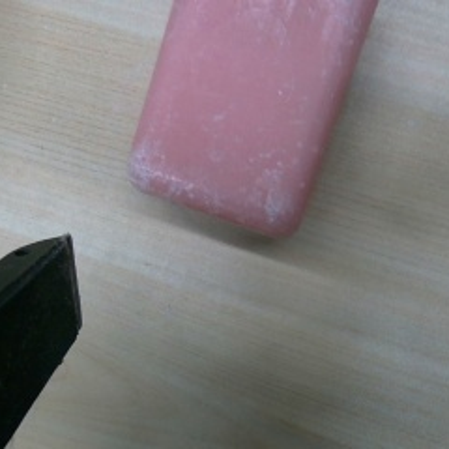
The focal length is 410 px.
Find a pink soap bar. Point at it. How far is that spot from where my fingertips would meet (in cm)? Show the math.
Where the fingertips would meet: at (270, 255), depth ~ 11.2 cm
Pink soap bar: at (257, 60), depth ~ 10.5 cm
Forward = object depth - fingertip depth = 10.5 - 11.2 = -0.7 cm
Right of the fingertips ~ -0.4 cm
Down from the fingertips ~ -5.1 cm
Straight-line distance = sqrt(forward**2 + right**2 + down**2) = sqrt((-0.7)**2 + (-0.4)**2 + (-5.1)**2) = 5.2 cm
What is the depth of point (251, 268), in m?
0.14
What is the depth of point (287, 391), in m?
0.15
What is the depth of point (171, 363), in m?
0.15
